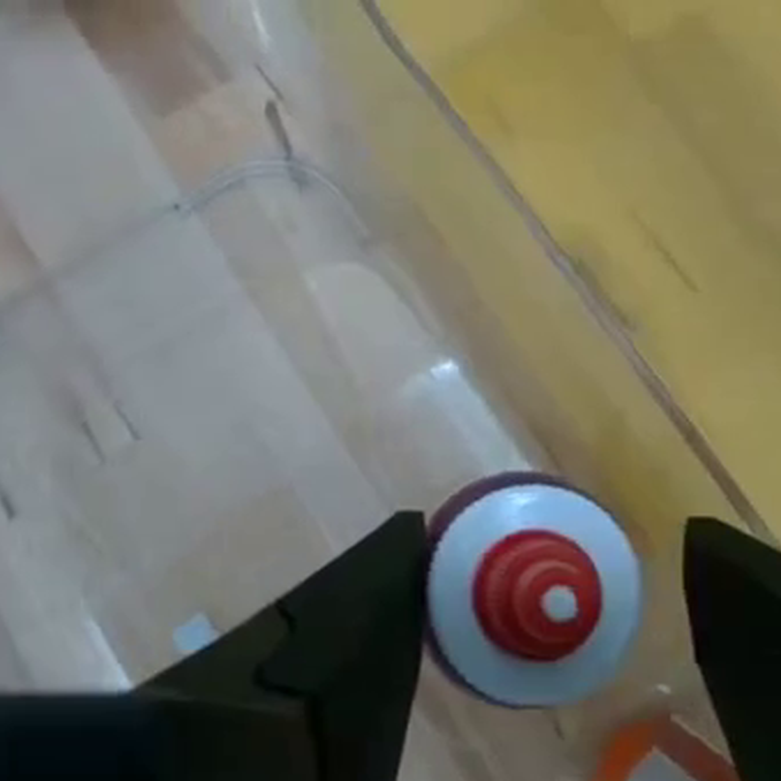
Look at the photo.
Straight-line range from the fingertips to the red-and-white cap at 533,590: 2cm.
